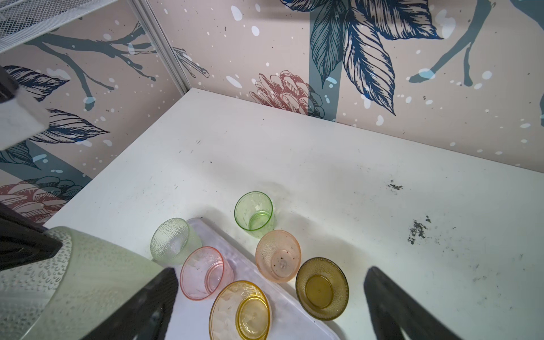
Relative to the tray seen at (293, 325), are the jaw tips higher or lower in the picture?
higher

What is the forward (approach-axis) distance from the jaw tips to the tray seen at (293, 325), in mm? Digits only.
108

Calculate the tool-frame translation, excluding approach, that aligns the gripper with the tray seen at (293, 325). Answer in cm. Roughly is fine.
4 right / 27 down

